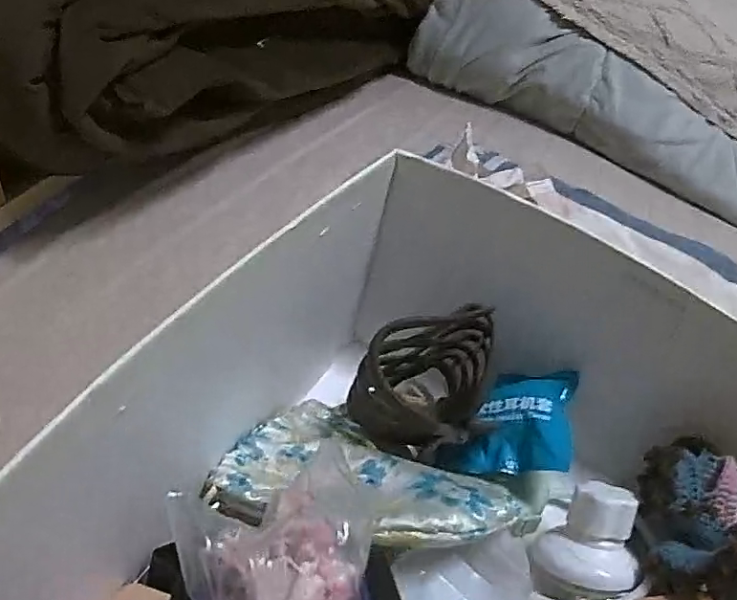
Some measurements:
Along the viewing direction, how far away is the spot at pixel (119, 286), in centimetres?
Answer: 35 centimetres
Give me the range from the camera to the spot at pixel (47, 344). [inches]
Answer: 12 inches
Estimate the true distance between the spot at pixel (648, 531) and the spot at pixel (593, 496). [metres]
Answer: 0.03 metres
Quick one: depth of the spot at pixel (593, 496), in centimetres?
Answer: 21 centimetres
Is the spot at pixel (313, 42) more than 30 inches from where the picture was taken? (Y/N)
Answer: N
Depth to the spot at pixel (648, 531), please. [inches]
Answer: 8 inches
